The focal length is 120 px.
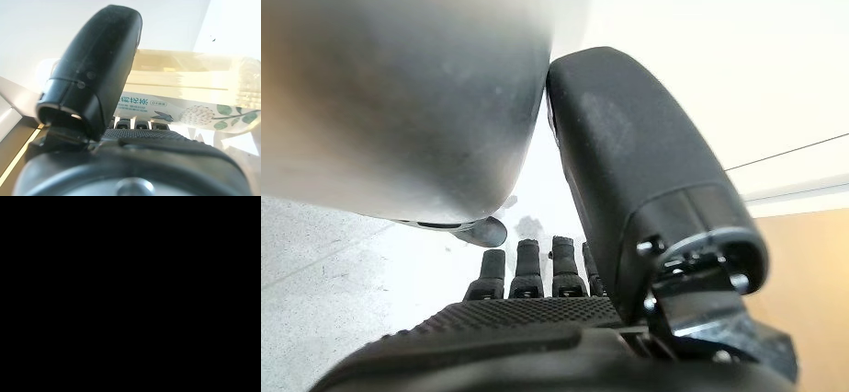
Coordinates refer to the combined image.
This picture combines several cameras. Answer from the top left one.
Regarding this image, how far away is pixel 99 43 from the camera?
0.062 meters

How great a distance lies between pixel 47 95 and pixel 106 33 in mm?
42

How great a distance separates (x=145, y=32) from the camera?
0.271 meters

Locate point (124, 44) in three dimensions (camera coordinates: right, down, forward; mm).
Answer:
(2, -30, 69)

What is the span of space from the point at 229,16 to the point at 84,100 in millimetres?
186

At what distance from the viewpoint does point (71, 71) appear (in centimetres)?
5.5

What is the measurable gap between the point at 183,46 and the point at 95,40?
10.30 inches

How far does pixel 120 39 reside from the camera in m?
0.067

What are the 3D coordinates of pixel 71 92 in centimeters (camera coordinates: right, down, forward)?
(-2.1, -0.2, 5.2)

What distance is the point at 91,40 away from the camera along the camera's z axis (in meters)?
0.062

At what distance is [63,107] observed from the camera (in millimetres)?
51

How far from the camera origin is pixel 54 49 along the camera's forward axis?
1.200 ft

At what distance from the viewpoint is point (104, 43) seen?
62 millimetres

